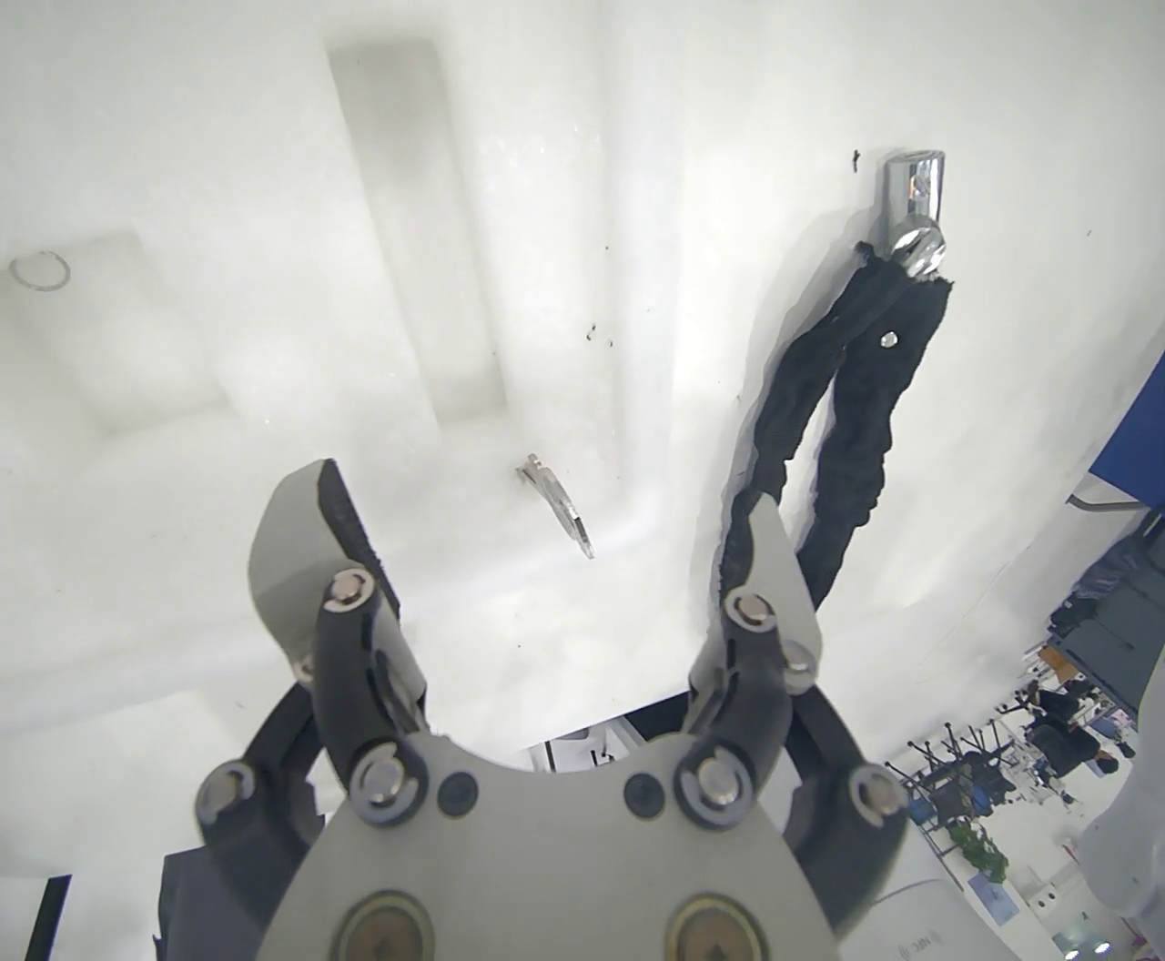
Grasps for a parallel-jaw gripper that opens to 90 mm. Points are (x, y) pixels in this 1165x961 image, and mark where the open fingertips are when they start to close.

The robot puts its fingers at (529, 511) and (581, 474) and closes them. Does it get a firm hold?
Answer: Yes

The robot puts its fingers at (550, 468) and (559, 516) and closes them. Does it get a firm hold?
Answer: No

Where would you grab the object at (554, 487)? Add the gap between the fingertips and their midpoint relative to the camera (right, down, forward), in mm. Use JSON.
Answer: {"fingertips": [[523, 522], [593, 470]], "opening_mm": 31, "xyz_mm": [0, 4, 153]}

